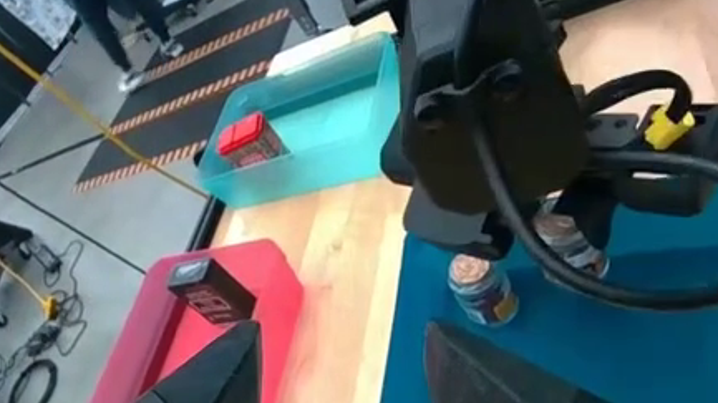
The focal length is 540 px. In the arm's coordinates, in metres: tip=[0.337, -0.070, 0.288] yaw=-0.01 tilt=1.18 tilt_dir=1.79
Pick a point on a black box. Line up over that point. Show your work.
Black box: pixel (203, 284)
Going straight down, the gripper lands: below the image
Error right in the image ≈ -0.236 m
Error up in the image ≈ 0.291 m
Image right, in the arm's axes = (cos(yaw), sin(yaw)) = (cos(-0.01), sin(-0.01)) = (1.000, -0.010)
Image up, in the arm's axes = (-sin(yaw), cos(yaw)) = (0.010, 1.000)
Move = error right × image right + error up × image up = -0.236 × (1.000, -0.010) + 0.291 × (0.010, 1.000) = (-0.233, 0.293) m
Target = tip + move = (0.337, -0.070) + (-0.233, 0.293) = (0.104, 0.223) m
Length of the move = √((-0.233)² + 0.293²) = 0.374 m
Lined up to begin with (within 0.02 m)? 0.374 ≥ 0.02, so no
